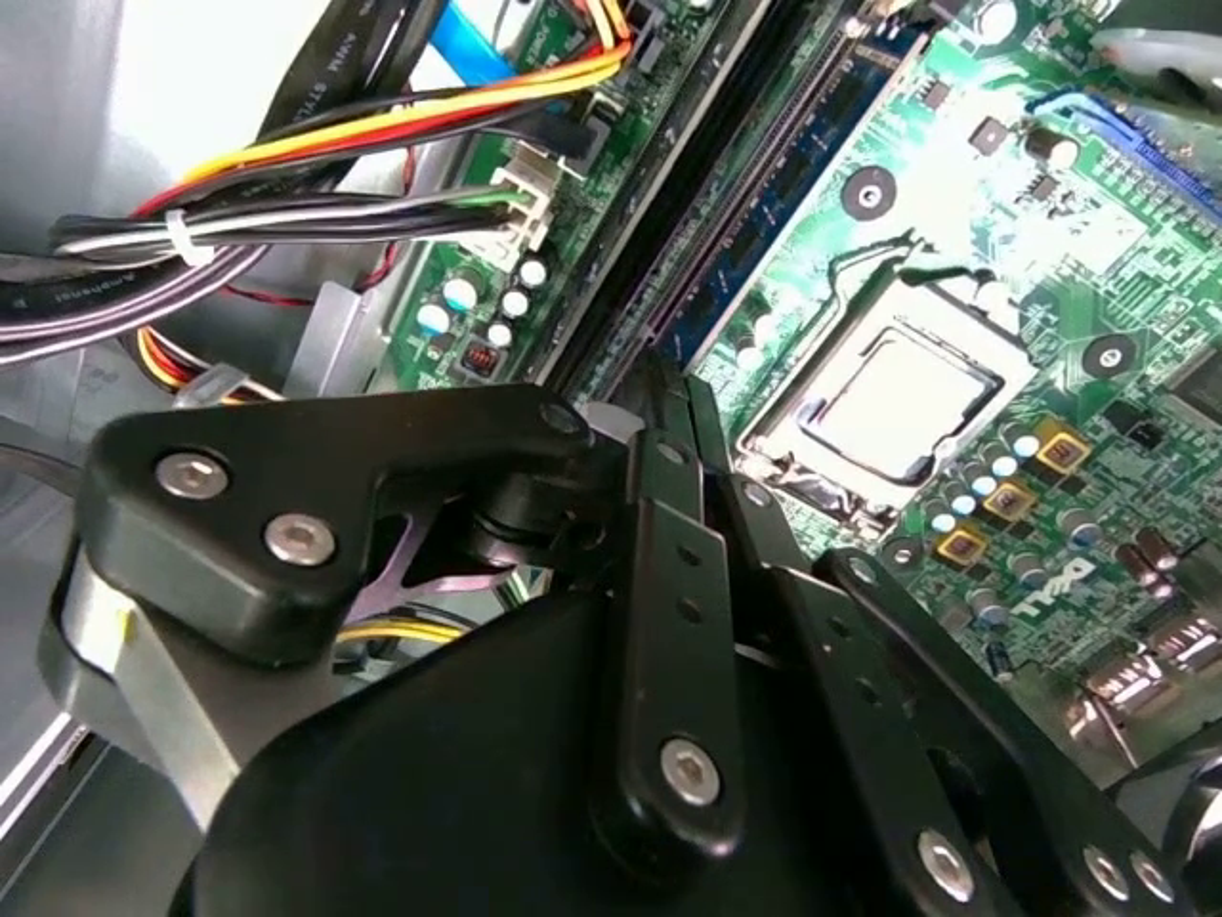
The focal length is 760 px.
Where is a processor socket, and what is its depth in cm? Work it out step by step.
Position in the image: (888, 396)
Edge pixels: (801, 499), (971, 305)
Size in pixels = sqrt((971 - 801)^2 + (499 - 305)^2) = 258 px
Actual size: about 6.6 cm
Distance from the camera = focal length * actual size / size in pixels = 760 * 6.6 / 258 = 19.4 cm
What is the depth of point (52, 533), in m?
0.146
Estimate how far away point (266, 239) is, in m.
0.128
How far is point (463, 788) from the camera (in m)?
0.061
